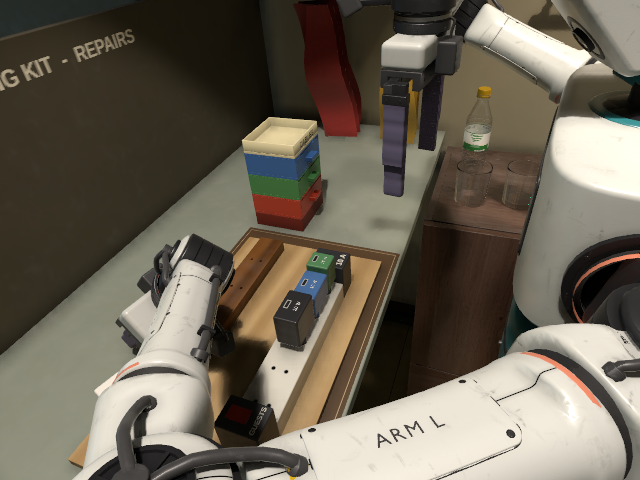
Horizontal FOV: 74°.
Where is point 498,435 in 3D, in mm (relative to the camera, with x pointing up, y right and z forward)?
(-95, 87, 206)

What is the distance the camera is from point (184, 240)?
0.45 m

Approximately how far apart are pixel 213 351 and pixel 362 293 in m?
0.30

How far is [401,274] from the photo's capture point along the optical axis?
5.502ft

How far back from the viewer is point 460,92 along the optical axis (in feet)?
3.92

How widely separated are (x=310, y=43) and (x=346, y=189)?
38.8cm

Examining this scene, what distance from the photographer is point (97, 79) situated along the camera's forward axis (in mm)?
771

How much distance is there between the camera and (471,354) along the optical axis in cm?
117.8

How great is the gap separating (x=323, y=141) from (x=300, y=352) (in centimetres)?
79.7

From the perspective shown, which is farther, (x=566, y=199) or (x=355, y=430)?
(x=566, y=199)

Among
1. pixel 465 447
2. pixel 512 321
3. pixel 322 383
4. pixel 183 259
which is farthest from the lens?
pixel 322 383

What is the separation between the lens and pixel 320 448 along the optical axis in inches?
8.11

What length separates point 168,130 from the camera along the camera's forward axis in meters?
0.96

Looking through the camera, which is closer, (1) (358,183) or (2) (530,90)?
(1) (358,183)

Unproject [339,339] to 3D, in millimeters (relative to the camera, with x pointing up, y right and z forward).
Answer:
(-153, 30, 653)

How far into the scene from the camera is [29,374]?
2.151ft

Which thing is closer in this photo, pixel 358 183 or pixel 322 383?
pixel 322 383

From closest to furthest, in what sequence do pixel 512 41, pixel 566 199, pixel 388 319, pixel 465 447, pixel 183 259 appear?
1. pixel 465 447
2. pixel 566 199
3. pixel 183 259
4. pixel 512 41
5. pixel 388 319

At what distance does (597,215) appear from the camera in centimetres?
31.6

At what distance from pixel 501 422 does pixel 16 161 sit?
75.1 centimetres

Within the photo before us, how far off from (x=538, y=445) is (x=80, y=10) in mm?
1828

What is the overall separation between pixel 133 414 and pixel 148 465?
0.114 ft

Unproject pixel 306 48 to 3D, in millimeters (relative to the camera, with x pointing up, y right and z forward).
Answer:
(489, -34, 1085)
